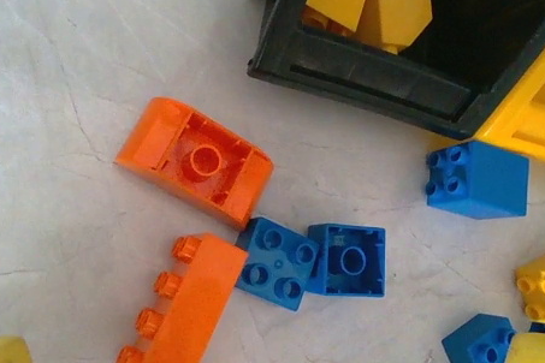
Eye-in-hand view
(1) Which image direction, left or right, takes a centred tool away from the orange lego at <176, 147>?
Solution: right
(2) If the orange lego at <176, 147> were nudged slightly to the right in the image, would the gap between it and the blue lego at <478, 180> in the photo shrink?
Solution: yes
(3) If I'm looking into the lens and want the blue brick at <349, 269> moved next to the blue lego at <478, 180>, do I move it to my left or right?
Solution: left
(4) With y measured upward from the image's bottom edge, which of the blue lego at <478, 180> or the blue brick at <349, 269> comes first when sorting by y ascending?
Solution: the blue brick
